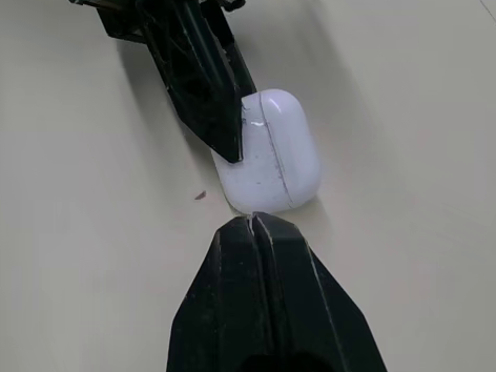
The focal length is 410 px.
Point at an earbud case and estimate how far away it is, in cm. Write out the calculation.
Position in the image: (279, 149)
Edges: (246, 97), (283, 210)
Span in pixels = √((283 - 246)² + (210 - 97)²) = 119 px
Actual span ≈ 5.2 cm
Depth = focal length · actual span / span in pixels = 410 · 5.2 / 119 = 17.9 cm
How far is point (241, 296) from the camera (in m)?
0.067
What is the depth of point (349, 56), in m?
0.236
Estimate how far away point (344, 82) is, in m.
0.228
